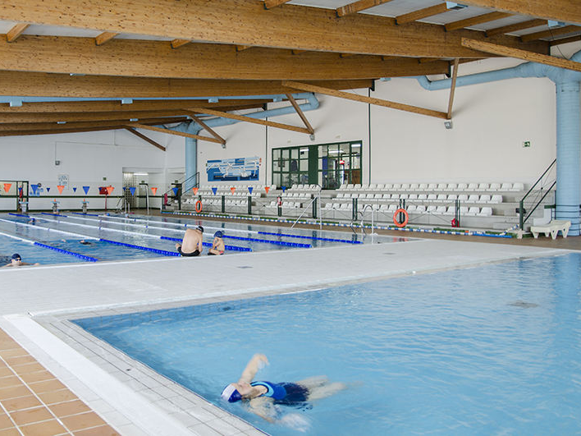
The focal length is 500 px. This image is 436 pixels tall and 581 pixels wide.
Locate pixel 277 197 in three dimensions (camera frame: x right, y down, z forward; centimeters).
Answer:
(-52, -82, 1975)

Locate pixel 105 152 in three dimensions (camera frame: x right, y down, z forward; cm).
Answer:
(-1023, -363, 2695)

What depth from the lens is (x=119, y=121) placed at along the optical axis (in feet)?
72.6

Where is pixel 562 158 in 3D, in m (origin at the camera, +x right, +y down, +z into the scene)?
(6.69, -1.48, 12.56)

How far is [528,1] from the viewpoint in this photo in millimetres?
7720

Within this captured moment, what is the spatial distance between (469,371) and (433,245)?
692cm

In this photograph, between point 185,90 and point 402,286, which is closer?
point 402,286

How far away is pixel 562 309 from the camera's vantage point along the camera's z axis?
5.18 m

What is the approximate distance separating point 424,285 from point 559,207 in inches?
328

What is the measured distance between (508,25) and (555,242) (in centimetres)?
508

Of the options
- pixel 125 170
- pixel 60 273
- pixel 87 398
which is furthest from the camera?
pixel 125 170

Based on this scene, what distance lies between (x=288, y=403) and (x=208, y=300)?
205cm

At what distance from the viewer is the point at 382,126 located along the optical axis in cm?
1779

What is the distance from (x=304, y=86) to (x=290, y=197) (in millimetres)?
6860

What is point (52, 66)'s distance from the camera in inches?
353

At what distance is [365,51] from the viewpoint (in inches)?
373

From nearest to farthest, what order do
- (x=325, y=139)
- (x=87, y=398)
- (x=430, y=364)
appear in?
(x=87, y=398)
(x=430, y=364)
(x=325, y=139)

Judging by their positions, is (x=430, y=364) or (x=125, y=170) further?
(x=125, y=170)

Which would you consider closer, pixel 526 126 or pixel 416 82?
pixel 526 126

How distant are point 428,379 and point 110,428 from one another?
2230 mm

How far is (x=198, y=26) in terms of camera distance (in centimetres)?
749

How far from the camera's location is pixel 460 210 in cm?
1468

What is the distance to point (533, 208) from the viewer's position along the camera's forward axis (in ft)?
44.2
